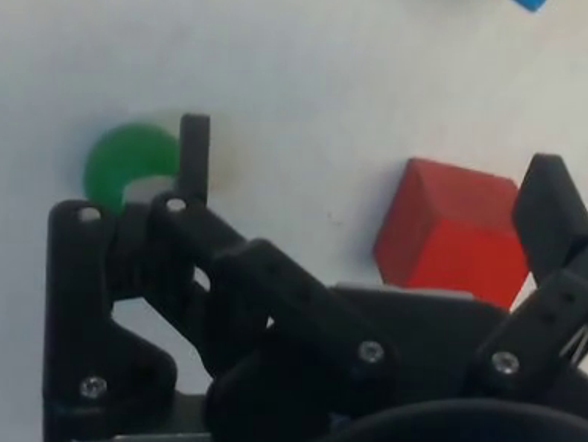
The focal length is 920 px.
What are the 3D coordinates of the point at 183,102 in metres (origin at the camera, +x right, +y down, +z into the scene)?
(-0.045, -0.048, 0.378)

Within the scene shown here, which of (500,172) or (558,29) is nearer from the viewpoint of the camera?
(558,29)

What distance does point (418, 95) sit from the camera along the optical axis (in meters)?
0.387

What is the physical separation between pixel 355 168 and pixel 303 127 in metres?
0.031

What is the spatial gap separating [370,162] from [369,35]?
56 mm

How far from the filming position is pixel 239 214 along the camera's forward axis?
1.343 ft

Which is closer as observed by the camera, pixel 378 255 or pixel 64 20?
pixel 64 20

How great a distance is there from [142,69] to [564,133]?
0.179 metres

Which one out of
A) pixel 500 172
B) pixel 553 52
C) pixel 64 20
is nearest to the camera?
pixel 64 20

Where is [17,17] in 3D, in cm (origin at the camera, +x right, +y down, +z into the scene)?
(-10.4, -7.6, 35.4)

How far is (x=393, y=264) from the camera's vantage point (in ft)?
1.297

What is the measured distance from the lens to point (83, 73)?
36.8 centimetres

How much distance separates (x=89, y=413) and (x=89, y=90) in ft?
0.815

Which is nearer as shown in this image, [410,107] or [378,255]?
[410,107]

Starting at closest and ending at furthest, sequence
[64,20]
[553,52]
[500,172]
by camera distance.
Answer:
[64,20], [553,52], [500,172]

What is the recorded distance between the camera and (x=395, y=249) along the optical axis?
39.7 cm

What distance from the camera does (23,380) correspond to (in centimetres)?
44.8

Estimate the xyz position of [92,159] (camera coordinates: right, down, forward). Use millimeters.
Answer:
(-78, -24, 358)

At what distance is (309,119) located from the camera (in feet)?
1.273

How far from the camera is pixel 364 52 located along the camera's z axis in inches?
14.77

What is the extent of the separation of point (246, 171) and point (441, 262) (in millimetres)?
92

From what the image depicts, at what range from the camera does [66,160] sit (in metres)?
0.387

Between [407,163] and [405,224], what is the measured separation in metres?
0.029
